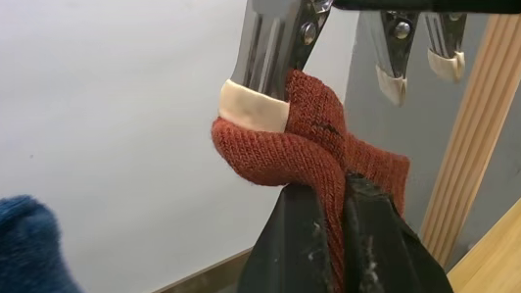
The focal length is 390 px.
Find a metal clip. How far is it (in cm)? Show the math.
Pixel: (283, 24)
Edge pixels: (243, 21), (312, 48)
Size in the image = √((312 − 243)² + (48 − 21)²) = 74 px
Actual size ≈ 1.7 cm
Distance from the camera = focal length × actual size ÷ size in the image = 390 × 1.7 ÷ 74 = 9.0 cm
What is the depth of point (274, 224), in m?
0.072
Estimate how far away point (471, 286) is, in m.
0.338
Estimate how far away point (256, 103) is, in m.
0.087
